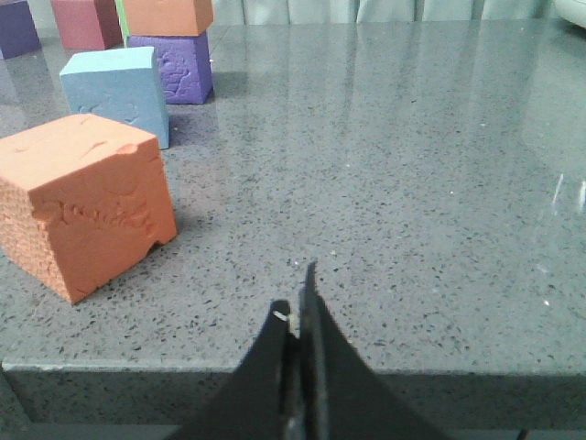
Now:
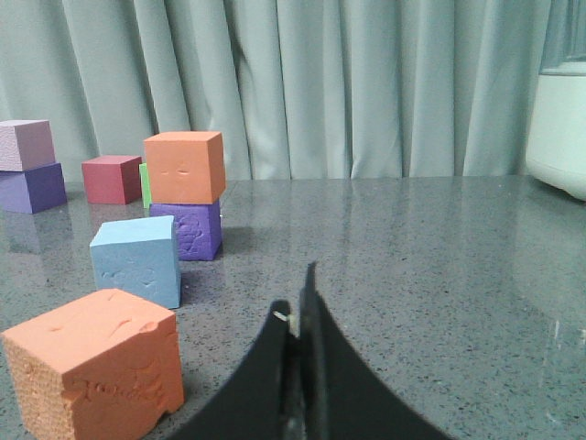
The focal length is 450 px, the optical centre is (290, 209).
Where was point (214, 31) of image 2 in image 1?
out of view
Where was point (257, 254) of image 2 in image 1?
[252, 98]
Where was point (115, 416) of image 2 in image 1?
[100, 241]
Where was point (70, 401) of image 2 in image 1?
[43, 222]
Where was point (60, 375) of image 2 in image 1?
[26, 192]
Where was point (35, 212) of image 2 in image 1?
[6, 57]
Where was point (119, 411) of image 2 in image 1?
[103, 236]
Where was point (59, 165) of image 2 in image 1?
[24, 4]
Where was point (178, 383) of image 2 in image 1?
[168, 214]
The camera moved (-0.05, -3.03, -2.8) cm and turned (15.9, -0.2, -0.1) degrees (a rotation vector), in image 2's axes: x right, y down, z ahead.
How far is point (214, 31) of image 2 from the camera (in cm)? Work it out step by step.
In image 1: out of view, so can't triangulate
Estimated depth ≈ 70.8 cm
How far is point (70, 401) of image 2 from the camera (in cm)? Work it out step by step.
In image 1: (43, 222)
Lens distortion: small
Without the rotation = (43, 222) rotated by (-15.9, 0.2, 0.1) degrees = (33, 351)
Disparity in y = 351 - 401 = -50 px
Pixels from centre = 351 - 209 = 142 px
Depth = (focal length * move down - pixels from centre * move ahead) / disparity = (450 * (-3.03) - 142 * (-2.8)) / (-50) = (-1363.5 - (-397.6)) / (-50) = -965.9 / (-50) = 19.3 cm
